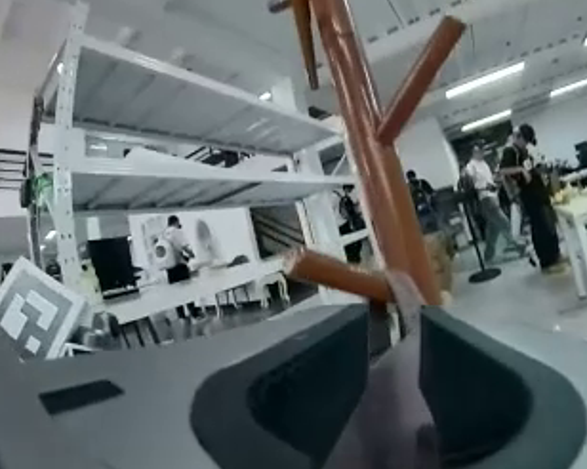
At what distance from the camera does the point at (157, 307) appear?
From the lens, the point at (157, 307) is about 0.96 m away.
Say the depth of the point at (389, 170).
From the viewpoint of this photo, the point at (389, 170) is 0.19 m away.
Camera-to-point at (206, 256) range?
From where the picture was taken, the point at (206, 256) is about 5.23 m away.
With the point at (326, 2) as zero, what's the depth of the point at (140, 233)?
Along the optical axis, the point at (140, 233) is offset behind the point at (326, 2) by 6.16 m.
